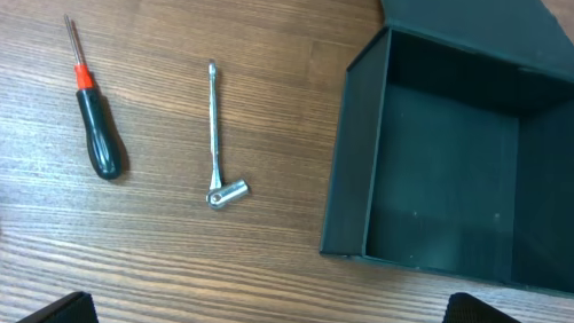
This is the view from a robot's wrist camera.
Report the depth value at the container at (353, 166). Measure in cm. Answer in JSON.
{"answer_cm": 29.6}

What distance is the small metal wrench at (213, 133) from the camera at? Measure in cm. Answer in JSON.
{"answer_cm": 32.0}

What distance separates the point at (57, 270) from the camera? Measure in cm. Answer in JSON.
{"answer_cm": 27.7}

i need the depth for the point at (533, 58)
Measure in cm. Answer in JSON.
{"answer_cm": 32.0}

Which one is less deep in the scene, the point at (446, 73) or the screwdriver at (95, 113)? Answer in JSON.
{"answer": "screwdriver at (95, 113)"}

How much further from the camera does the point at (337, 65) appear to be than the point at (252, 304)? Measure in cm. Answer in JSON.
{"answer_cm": 6.2}

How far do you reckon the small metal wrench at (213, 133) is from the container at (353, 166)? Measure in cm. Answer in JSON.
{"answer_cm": 12.1}

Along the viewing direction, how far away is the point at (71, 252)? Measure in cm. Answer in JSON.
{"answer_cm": 28.2}

